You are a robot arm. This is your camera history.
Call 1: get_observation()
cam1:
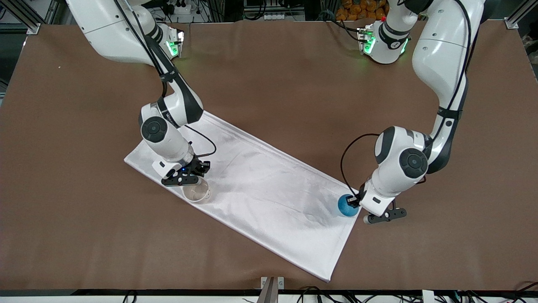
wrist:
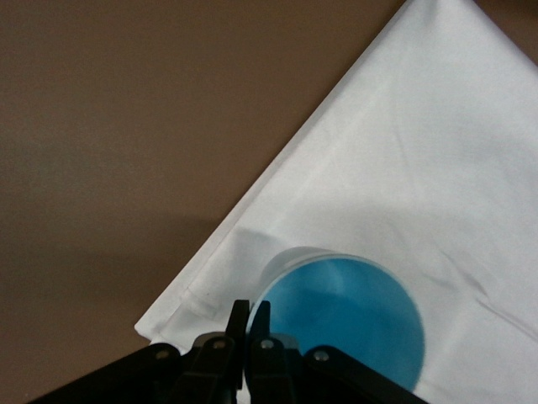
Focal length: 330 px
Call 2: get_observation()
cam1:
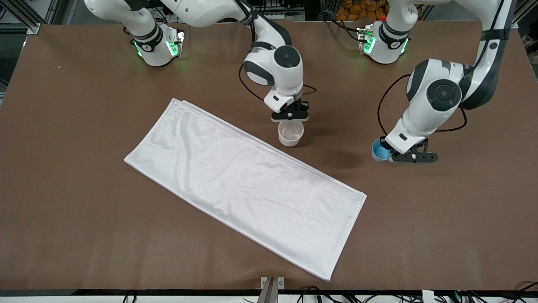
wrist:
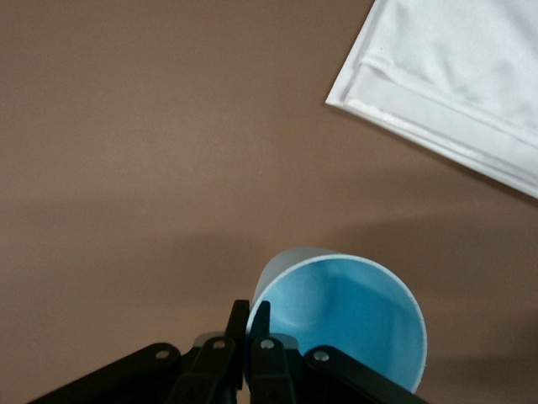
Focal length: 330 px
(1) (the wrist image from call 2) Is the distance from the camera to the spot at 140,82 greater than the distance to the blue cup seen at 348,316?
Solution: yep
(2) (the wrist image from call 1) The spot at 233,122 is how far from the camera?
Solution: ~24.2 cm
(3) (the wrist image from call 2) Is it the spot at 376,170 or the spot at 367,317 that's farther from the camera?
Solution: the spot at 376,170
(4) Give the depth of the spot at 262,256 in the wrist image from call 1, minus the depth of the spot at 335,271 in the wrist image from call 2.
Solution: 3.6 cm
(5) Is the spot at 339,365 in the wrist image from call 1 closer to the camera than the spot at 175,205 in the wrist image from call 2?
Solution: yep
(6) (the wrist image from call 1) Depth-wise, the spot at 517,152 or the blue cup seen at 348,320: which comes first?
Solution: the blue cup seen at 348,320
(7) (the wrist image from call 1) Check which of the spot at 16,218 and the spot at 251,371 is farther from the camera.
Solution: the spot at 16,218
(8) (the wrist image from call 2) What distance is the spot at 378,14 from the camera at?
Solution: ~28.8 cm
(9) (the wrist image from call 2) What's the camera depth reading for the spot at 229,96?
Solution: ~31.5 cm
